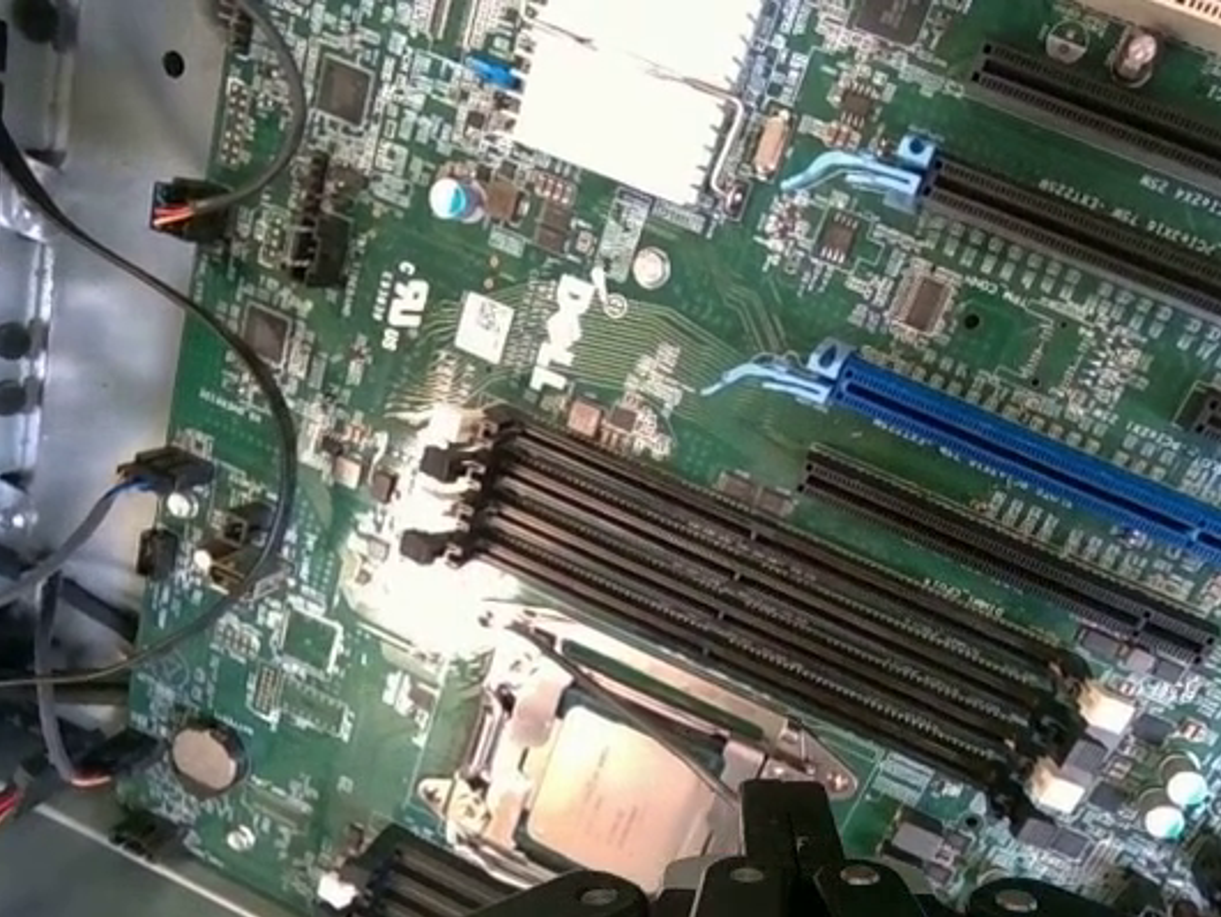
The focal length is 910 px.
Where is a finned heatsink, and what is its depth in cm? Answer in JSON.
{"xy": [636, 107], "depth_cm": 17.4}
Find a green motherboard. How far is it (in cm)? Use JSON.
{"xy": [669, 346], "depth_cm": 19.5}
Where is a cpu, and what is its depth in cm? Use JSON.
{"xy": [602, 786], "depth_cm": 22.2}
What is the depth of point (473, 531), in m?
0.210
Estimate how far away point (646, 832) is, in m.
0.224
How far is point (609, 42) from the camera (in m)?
0.172
